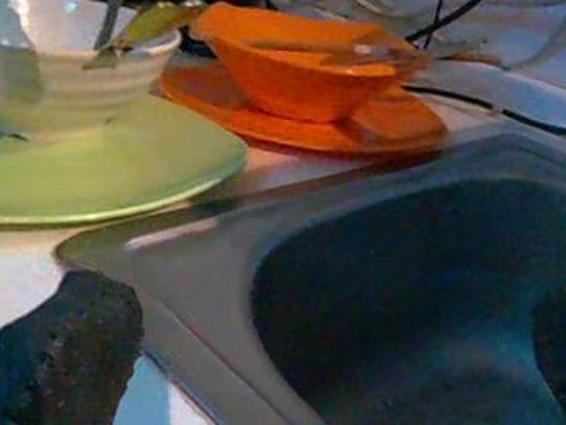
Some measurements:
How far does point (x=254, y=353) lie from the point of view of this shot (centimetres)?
around 23.2 cm
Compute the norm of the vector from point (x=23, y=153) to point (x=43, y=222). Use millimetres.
around 84 mm
